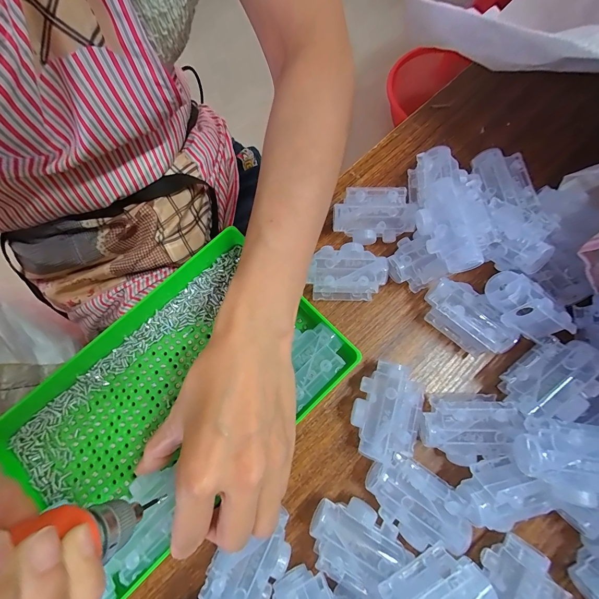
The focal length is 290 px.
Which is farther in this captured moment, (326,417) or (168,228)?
(168,228)

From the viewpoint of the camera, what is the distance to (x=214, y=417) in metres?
0.156

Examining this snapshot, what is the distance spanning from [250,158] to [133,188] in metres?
0.166

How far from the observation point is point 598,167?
23.1 cm

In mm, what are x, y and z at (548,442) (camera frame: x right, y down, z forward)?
(152, 87, 180)

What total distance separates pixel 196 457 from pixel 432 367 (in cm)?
19.0

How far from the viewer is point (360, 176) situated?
28.5 cm

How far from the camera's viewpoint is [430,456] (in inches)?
9.25

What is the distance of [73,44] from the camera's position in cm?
17.7

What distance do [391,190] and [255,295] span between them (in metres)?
0.151

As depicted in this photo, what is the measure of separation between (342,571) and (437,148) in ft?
1.088

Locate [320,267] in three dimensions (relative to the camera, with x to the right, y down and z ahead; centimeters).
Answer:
(1.7, -2.5, 23.8)

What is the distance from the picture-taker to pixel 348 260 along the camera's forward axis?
0.240m

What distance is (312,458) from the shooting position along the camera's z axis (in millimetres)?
231

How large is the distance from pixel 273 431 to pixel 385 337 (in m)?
0.129

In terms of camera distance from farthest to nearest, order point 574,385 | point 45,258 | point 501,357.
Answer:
point 45,258
point 501,357
point 574,385

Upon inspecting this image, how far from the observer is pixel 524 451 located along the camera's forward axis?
0.190 meters

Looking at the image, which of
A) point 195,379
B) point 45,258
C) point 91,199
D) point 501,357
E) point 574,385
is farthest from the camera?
point 45,258

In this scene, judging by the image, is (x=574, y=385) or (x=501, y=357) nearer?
(x=574, y=385)

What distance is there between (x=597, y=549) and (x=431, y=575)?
0.386 feet

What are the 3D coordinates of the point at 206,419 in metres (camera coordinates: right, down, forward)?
(-0.049, 0.064, 0.156)

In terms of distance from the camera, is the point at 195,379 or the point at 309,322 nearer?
the point at 195,379

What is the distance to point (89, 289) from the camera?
347mm
